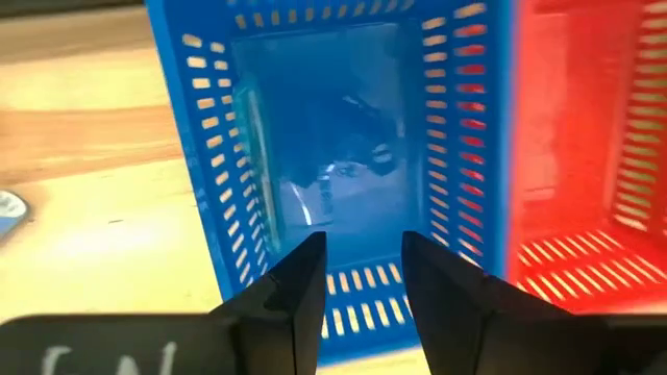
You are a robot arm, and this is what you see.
Input: The gripper tips — how far from the bin located at 334,157? I need it in inches.
Output: Roughly 2.9 inches
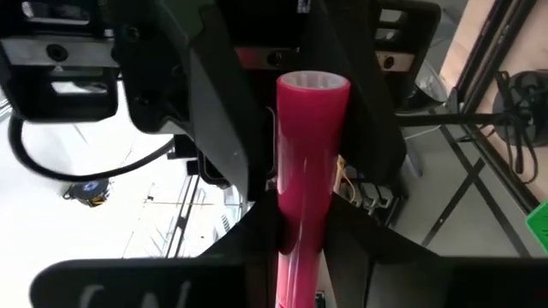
Input: The gripper tips — how far from the red-pink marker located at 312,162? I need it in inches.
Output: Roughly 1.5 inches
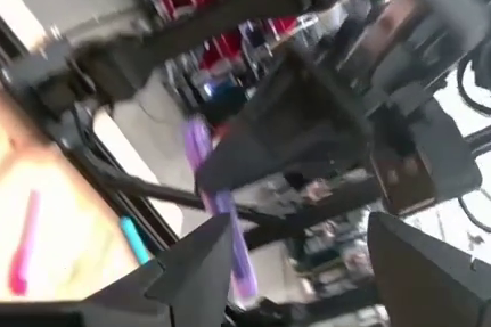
Input: The gripper tips — how far from the purple marker located at 212,193? I need it in inches.
Output: Roughly 2.7 inches
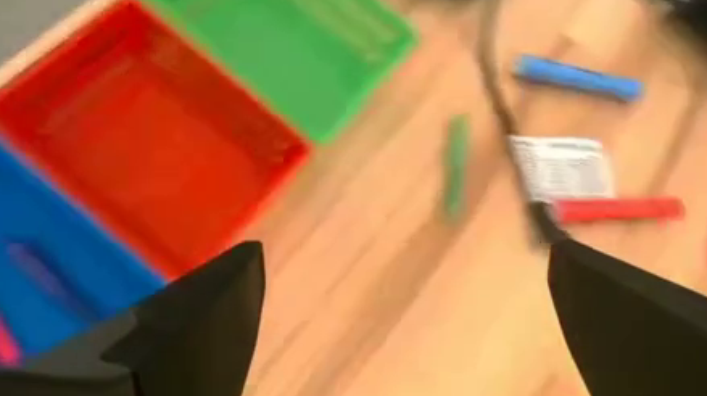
Input: The gripper tips — how far from the purple marker located at 47,276? I need it in inches.
Output: Roughly 11.2 inches
